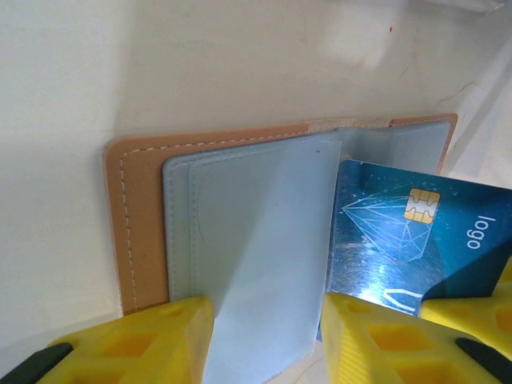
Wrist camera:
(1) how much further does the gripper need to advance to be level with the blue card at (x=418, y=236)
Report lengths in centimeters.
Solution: 1.9 cm
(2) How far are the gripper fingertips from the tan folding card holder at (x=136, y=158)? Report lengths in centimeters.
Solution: 5.6 cm
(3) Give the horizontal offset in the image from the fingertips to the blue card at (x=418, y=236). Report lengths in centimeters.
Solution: 5.3 cm to the right
